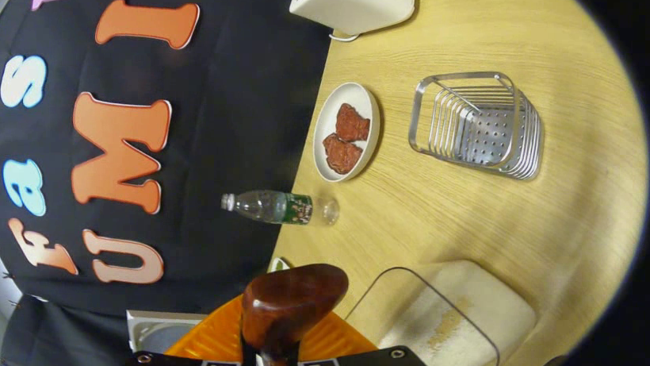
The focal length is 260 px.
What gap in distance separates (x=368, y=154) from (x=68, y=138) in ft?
2.592

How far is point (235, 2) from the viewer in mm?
511

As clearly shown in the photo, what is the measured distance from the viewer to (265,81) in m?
0.648

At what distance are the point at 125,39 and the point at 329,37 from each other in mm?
597

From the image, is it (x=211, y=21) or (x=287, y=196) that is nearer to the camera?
(x=287, y=196)

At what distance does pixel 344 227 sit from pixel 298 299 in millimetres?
437

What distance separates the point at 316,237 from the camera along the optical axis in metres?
0.600

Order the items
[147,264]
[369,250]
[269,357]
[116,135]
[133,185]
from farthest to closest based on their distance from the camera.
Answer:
[147,264] → [133,185] → [116,135] → [369,250] → [269,357]

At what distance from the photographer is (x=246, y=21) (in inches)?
21.62

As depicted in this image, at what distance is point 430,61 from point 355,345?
1.300 feet

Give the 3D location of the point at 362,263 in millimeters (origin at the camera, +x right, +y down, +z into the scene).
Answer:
(73, 160, 433)

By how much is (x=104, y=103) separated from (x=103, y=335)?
120.3 centimetres

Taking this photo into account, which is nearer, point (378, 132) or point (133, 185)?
point (378, 132)

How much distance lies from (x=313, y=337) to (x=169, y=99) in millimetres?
698

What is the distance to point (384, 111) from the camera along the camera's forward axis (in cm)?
42.7

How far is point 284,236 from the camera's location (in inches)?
30.96

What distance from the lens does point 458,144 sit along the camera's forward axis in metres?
0.288

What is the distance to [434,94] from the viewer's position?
0.324 meters

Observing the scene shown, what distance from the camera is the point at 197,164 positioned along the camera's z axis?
2.183 ft

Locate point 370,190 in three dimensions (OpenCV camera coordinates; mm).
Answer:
(82, 16, 447)

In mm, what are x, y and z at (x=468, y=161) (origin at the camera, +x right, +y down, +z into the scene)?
(175, -27, 271)

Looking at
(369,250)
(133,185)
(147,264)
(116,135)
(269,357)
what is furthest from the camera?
(147,264)

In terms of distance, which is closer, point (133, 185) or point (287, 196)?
point (287, 196)
